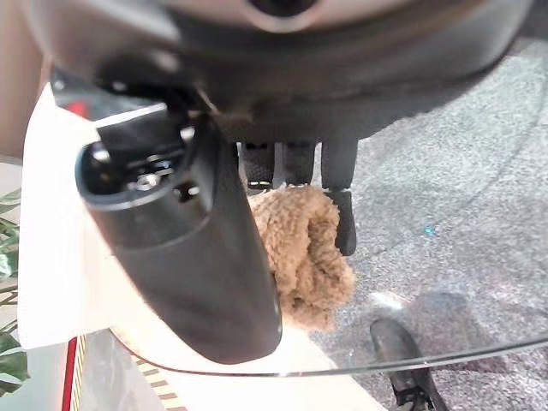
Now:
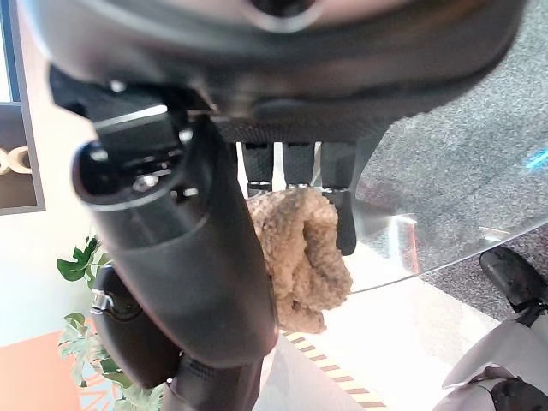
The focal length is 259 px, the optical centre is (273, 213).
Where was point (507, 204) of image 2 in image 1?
[407, 274]
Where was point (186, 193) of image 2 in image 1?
moved
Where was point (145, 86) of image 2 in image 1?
on the gripper
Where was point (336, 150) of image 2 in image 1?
on the gripper
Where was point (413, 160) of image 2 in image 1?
hidden
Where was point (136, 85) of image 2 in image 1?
on the gripper
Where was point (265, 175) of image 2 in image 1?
moved
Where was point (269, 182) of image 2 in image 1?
moved
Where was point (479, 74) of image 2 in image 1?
on the gripper
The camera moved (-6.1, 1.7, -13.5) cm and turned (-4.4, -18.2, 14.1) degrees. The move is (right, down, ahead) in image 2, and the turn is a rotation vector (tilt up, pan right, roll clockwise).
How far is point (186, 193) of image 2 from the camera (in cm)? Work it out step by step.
In image 1: it moved, so can't triangulate
Depth by eye ~ 6.5 cm
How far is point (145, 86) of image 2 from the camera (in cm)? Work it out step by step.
In image 1: it moves with the camera, so can't triangulate
Depth by eye ~ 5.5 cm
